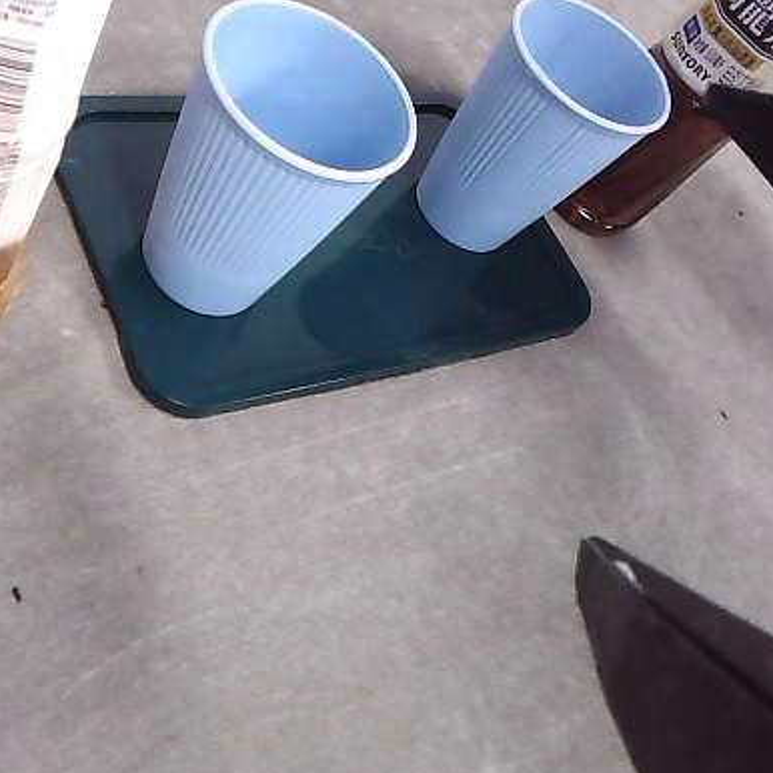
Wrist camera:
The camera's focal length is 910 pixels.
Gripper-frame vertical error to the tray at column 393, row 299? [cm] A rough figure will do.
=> 6 centimeters down.
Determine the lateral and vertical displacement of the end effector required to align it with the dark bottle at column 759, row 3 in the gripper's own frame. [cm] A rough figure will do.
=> 22 centimeters to the right, then 7 centimeters up.
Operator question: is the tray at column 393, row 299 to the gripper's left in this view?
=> No.
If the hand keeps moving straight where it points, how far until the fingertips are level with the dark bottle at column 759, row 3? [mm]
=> Approximately 330 millimeters.
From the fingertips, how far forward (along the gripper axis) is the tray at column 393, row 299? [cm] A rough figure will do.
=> Approximately 31 centimeters.
